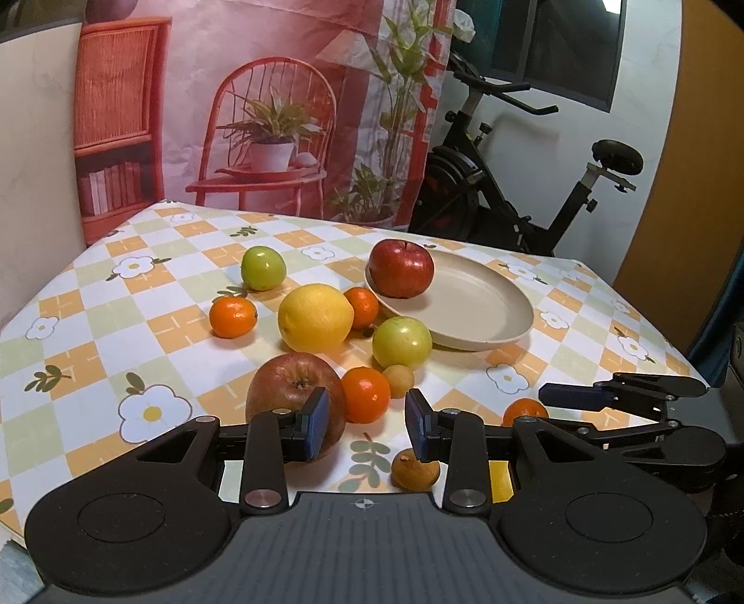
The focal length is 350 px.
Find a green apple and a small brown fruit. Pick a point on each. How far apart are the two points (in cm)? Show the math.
Green apple: pixel (402, 342), depth: about 26.6 cm
Small brown fruit: pixel (398, 374), depth: about 24.9 cm
Gap across the image: about 2.3 cm
Depth gap = 26.6 - 24.9 = 1.7 cm
Distance = sqrt(gap across the image^2 + depth gap^2) = sqrt(2.3^2 + 1.7^2) = 2.9 cm
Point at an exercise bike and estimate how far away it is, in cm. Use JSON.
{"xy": [488, 186], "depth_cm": 129.0}
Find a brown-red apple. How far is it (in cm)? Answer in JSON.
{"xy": [288, 386], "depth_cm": 18.1}
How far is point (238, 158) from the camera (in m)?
0.809
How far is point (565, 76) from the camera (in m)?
1.152
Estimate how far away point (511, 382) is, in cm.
29.5
